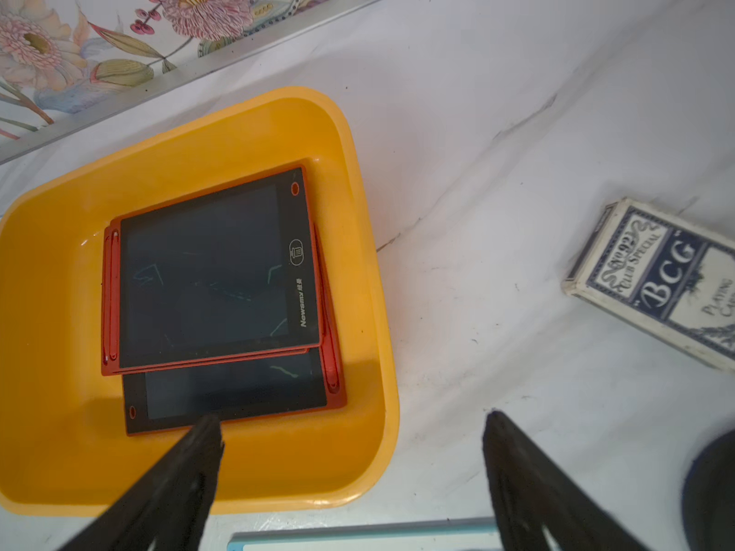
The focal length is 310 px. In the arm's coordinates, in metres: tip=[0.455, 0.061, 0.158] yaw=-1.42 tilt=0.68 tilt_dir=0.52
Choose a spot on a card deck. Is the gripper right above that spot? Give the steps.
Card deck: pixel (681, 286)
Spot straight below the gripper: (388, 388)
Offset right in the picture ≈ 0.166 m
Offset up in the picture ≈ 0.055 m
Picture right, in the arm's axes = (cos(yaw), sin(yaw)) = (cos(-1.42), sin(-1.42)) = (0.150, -0.989)
Picture up, in the arm's axes = (-sin(yaw), cos(yaw)) = (0.989, 0.150)
Move = offset right × picture right + offset up × picture up = 0.166 × (0.150, -0.989) + 0.055 × (0.989, 0.150) = (0.079, -0.156) m
Goal = tip + move = (0.455, 0.061) + (0.079, -0.156) = (0.534, -0.095) m
Length of the move = √(0.079² + (-0.156)²) = 0.175 m
Lined up (within 0.02 m)? 0.175 ≥ 0.02, so no
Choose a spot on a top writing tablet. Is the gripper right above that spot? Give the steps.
Top writing tablet: pixel (207, 272)
Spot straight below the gripper: (388, 388)
Offset right in the picture ≈ -0.165 m
Offset up in the picture ≈ 0.072 m
Picture right, in the arm's axes = (cos(yaw), sin(yaw)) = (cos(-1.42), sin(-1.42)) = (0.150, -0.989)
Picture up, in the arm's axes = (-sin(yaw), cos(yaw)) = (0.989, 0.150)
Move = offset right × picture right + offset up × picture up = -0.165 × (0.150, -0.989) + 0.072 × (0.989, 0.150) = (0.046, 0.174) m
Goal = tip + move = (0.455, 0.061) + (0.046, 0.174) = (0.501, 0.235) m
Length of the move = √(0.046² + 0.174²) = 0.180 m
Lined up (within 0.02 m)? 0.180 ≥ 0.02, so no
